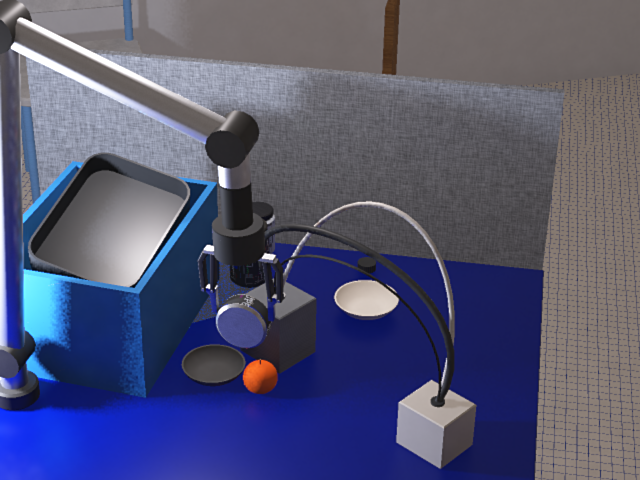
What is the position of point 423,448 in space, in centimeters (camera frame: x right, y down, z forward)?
(17.1, 34.5, 218.4)

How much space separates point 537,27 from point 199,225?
3069 mm

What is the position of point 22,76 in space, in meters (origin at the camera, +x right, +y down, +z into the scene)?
(-0.956, -0.525, 4.240)

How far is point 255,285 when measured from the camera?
261.7 cm

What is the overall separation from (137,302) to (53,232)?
29.5 centimetres

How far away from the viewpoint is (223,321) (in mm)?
2090

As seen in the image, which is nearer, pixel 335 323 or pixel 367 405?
pixel 367 405

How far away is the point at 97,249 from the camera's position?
240.2cm

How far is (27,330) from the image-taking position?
2315 millimetres

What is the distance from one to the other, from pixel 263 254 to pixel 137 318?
1.081 feet

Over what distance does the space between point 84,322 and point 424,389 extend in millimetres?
593

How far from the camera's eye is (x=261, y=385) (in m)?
2.30

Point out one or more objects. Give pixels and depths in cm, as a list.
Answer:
- can (243, 321): 207.8 cm

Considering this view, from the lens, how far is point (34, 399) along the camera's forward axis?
229.6 centimetres

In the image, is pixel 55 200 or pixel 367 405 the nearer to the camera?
pixel 367 405

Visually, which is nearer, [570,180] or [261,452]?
[261,452]

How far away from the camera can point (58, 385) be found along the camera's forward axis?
2.35 meters

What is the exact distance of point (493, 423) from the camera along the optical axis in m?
2.28
